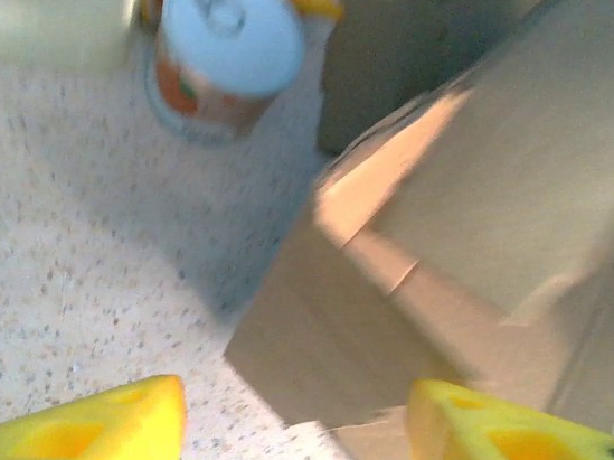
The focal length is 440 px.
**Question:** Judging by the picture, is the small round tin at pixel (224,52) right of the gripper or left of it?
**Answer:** Left.

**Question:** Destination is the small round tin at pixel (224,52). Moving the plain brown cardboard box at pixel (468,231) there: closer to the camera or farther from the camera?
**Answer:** Farther.

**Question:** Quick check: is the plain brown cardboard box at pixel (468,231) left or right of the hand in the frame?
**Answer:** Right.

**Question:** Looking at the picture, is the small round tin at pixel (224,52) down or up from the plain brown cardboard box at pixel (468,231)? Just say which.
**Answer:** Up.

